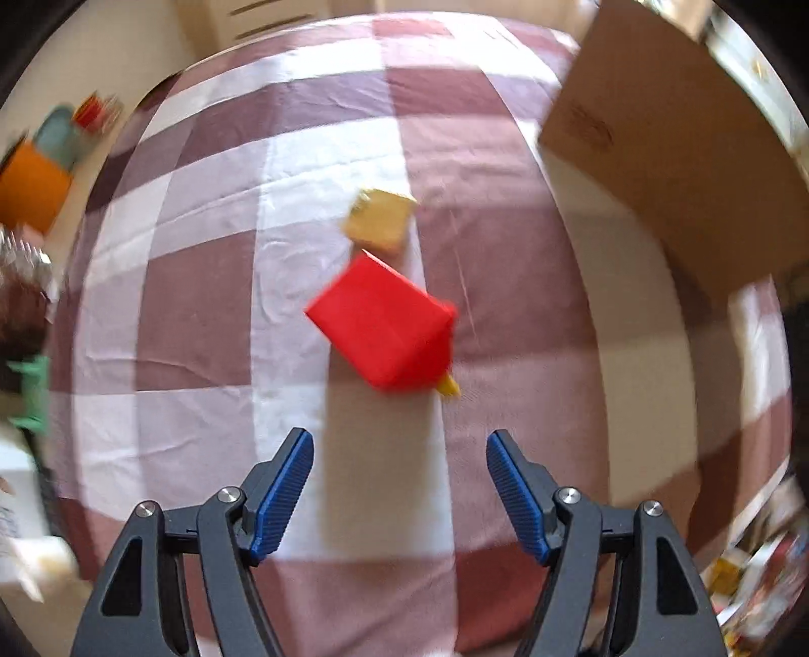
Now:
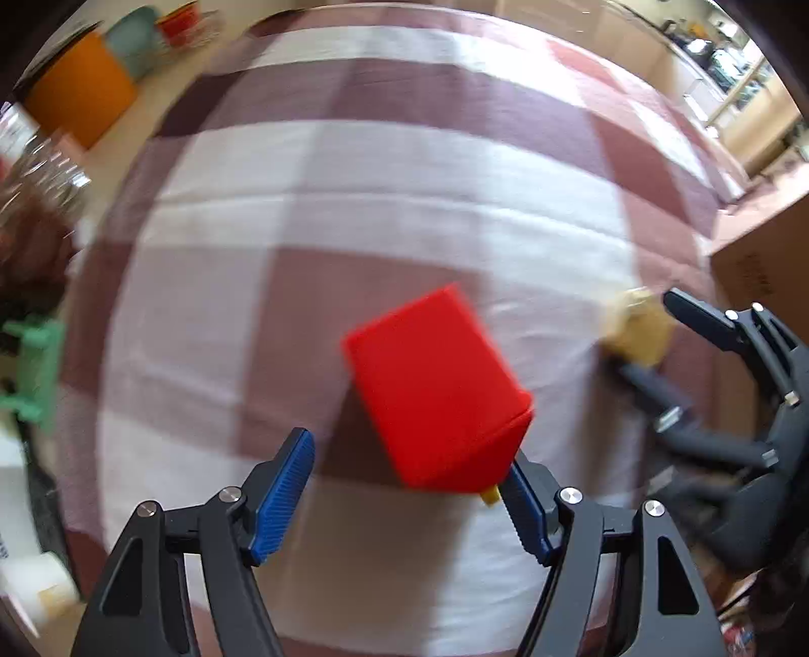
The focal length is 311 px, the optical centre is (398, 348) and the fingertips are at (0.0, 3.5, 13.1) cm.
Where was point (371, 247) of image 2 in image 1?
[192, 243]
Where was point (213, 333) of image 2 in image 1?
[123, 322]
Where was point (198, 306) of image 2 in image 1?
[116, 309]
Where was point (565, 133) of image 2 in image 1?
[349, 98]
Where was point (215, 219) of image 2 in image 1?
[121, 256]
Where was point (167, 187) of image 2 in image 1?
[96, 245]
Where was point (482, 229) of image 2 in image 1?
[257, 202]
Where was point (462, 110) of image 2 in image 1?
[261, 121]
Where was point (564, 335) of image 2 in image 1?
[315, 247]
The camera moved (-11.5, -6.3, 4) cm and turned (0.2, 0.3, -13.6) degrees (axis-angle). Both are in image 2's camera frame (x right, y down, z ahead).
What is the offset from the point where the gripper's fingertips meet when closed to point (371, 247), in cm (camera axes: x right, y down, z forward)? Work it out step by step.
Same point in image 1: (192, 243)
Lens distortion: too large to triangulate
Estimated depth ~ 13.9 cm
Right of the camera ~ -1.2 cm
Down from the camera ~ -4.7 cm
From the fingertips = (right, down, depth) - fingertips = (-1.2, -4.7, 13.9) - (0.0, 3.5, 13.1) = (-1.2, -8.2, 0.8) cm
Is that point where the fingertips would close? no
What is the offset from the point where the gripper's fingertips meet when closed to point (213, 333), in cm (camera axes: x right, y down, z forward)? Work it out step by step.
Same point in image 1: (123, 322)
Lens distortion: too large to triangulate
Estimated depth ~ 12.9 cm
Right of the camera ~ -8.8 cm
Down from the camera ~ -0.7 cm
From the fingertips = (right, down, depth) - fingertips = (-8.8, -0.7, 12.9) - (0.0, 3.5, 13.1) = (-8.8, -4.2, -0.2) cm
Is that point where the fingertips would close? no
